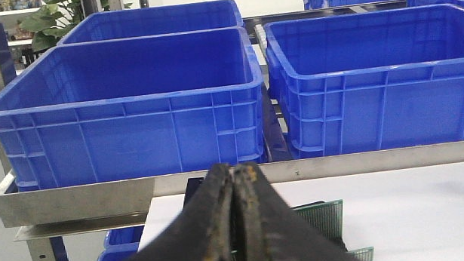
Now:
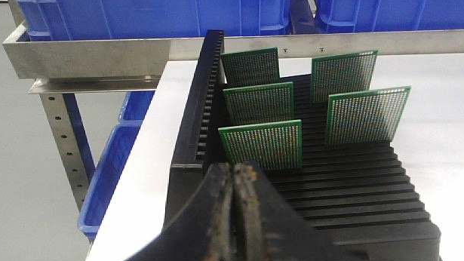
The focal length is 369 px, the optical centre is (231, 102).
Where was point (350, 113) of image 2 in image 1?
out of view
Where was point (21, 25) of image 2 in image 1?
[9, 174]
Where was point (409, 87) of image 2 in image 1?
[372, 247]
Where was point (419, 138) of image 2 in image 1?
out of view
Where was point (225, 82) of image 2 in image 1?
hidden
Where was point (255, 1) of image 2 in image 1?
[231, 137]
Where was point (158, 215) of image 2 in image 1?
out of view
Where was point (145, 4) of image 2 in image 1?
[130, 149]
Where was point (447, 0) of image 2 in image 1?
[402, 122]
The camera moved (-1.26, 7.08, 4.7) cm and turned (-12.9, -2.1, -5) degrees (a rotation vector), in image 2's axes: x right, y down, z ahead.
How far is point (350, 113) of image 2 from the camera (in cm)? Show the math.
Match in image 1: out of view, so can't triangulate
Estimated depth: about 30.9 cm
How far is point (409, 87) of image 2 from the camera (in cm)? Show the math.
Match in image 1: (372, 247)
Lens distortion: small
Corrected for the turn = (372, 247) rotated by (12.9, 2.1, 5) degrees = (369, 170)
Disparity in y = 170 - 87 = 83 px
Pixels from centre = 170 - 102 = 68 px
Depth = (focal length * move down - pixels from centre * move ahead) / disparity = (369 * 7.08 - 68 * 4.7) / 83 = (2612.52 - 319.6) / 83 = 2292.92 / 83 = 27.6 cm
